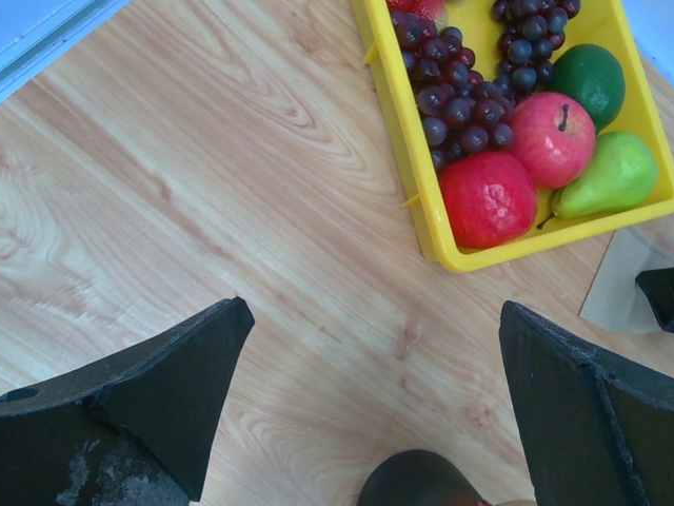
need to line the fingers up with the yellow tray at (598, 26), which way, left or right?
Right

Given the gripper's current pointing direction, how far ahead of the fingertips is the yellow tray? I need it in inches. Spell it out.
Fourteen inches

